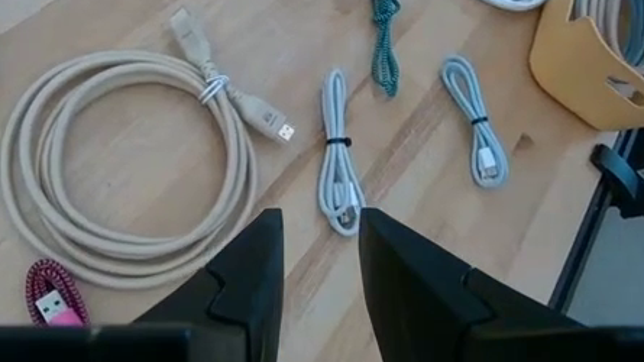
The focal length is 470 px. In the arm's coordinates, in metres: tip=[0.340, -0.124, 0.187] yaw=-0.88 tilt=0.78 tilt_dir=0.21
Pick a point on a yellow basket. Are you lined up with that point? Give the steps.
Yellow basket: at (576, 65)
Going straight down, the gripper lands at: (159, 271)
Gap right in the image ≈ 0.337 m
Gap up in the image ≈ 0.178 m
Image right, in the arm's axes = (cos(yaw), sin(yaw)) = (cos(-0.88), sin(-0.88)) = (0.637, -0.771)
Image up, in the arm's axes = (-sin(yaw), cos(yaw)) = (0.771, 0.637)
Move = gap right * image right + gap up * image up = 0.337 * (0.637, -0.771) + 0.178 * (0.771, 0.637) = (0.352, -0.146) m
New position = tip + move = (0.340, -0.124) + (0.352, -0.146) = (0.692, -0.270) m
Distance to move = sqrt(0.352^2 + (-0.146)^2) = 0.381 m
Lined up (within 0.02 m)? 0.381 >= 0.02, so no
